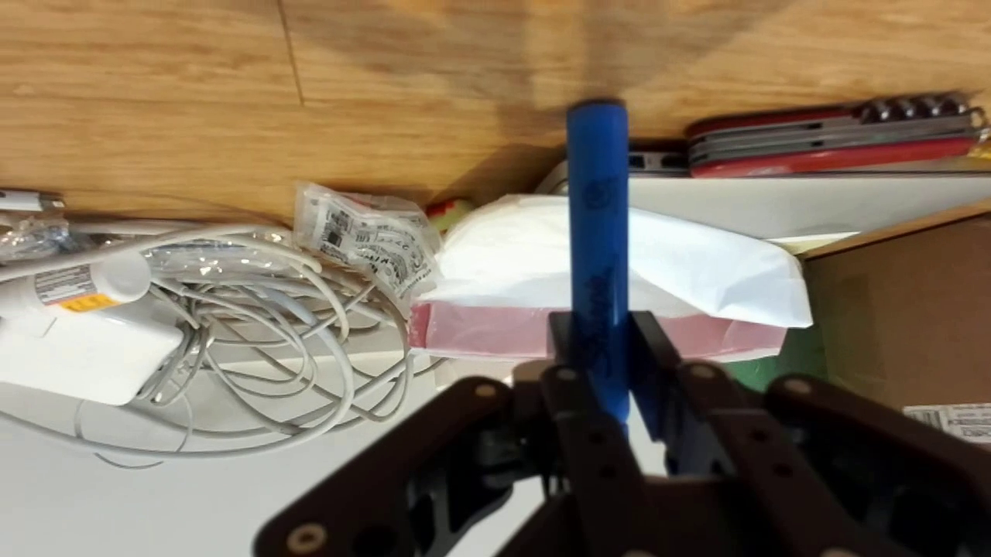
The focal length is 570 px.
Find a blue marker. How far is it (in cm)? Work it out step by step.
Pixel: (597, 118)
Opposite edges: (572, 262), (627, 262)
Apparent size = 627 - 572 = 55 px
Real size ≈ 1.5 cm
Distance = focal length × real size / apparent size = 570 × 1.5 / 55 = 15.5 cm
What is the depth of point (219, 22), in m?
0.113
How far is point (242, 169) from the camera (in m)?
0.190
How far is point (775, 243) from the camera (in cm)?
30.0
